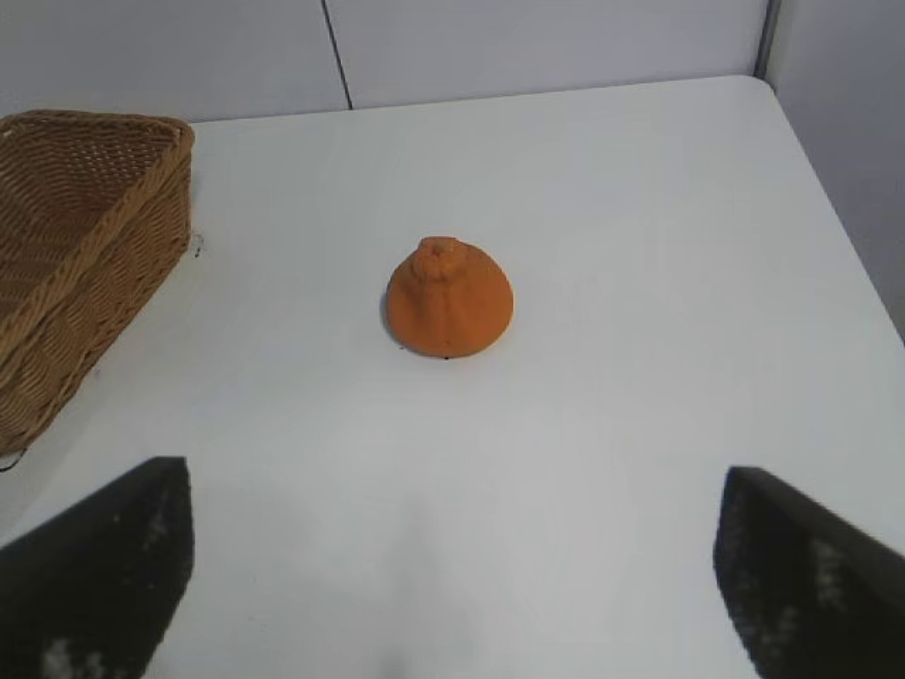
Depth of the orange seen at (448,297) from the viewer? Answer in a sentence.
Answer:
From the lens, the orange seen at (448,297) is about 20 inches away.
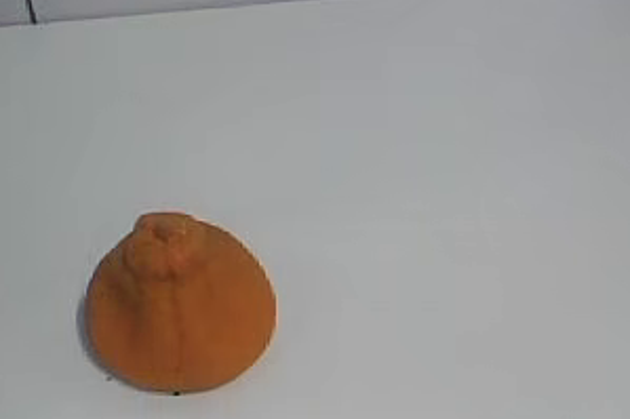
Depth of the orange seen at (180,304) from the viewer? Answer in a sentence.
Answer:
From the lens, the orange seen at (180,304) is about 20 inches away.
